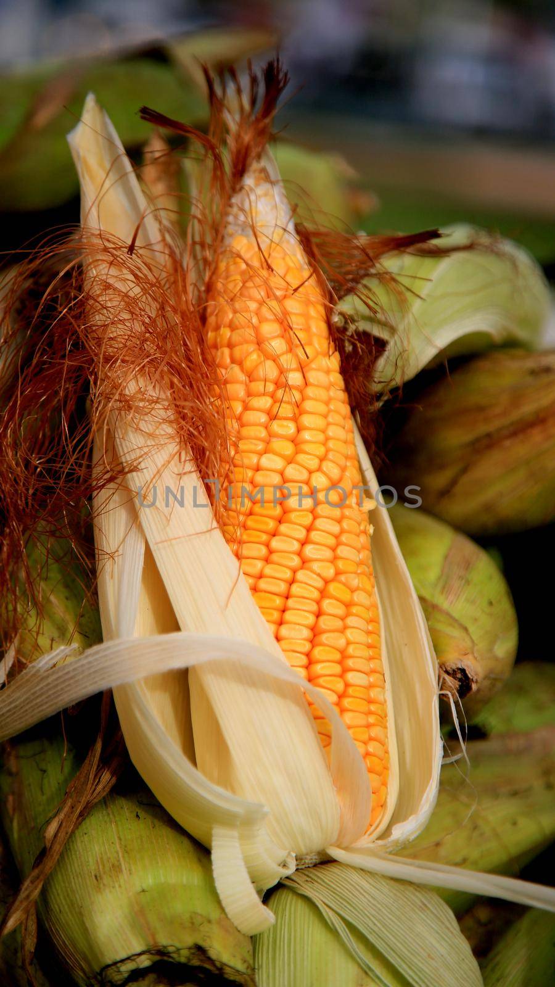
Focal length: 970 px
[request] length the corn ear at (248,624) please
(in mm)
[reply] around 200 millimeters
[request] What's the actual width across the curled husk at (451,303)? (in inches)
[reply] I'd put it at 1.6 inches.
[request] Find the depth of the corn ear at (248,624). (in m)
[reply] Roughly 0.247 meters.
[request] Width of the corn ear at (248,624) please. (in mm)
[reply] Approximately 79 millimeters.
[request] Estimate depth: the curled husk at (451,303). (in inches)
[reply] Approximately 12.1 inches.
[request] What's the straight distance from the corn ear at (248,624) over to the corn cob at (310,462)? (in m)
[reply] ~0.048 meters
